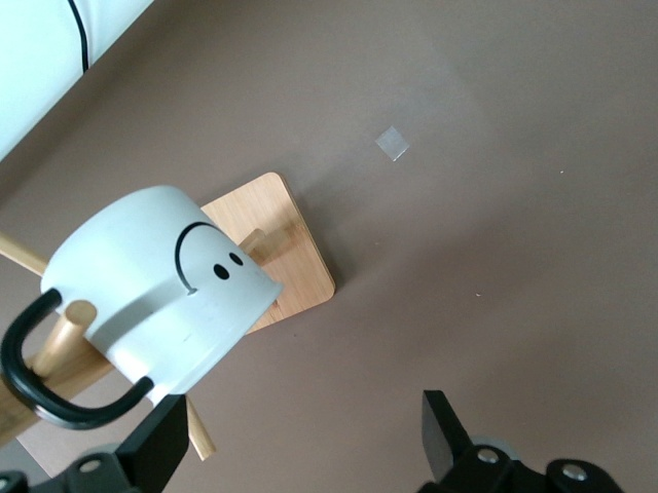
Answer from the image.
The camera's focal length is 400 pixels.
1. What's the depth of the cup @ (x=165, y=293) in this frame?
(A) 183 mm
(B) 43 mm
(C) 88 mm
(A) 183 mm
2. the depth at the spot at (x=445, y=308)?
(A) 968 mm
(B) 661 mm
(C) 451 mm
(C) 451 mm
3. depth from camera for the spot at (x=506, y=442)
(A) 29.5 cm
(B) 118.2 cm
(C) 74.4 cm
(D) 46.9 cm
(D) 46.9 cm
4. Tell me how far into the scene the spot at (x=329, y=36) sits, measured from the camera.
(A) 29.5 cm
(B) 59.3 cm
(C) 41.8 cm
(C) 41.8 cm
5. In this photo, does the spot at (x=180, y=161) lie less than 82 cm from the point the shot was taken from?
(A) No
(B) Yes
(B) Yes
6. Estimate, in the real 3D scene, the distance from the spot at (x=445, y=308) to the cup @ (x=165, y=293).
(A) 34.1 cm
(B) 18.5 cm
(A) 34.1 cm
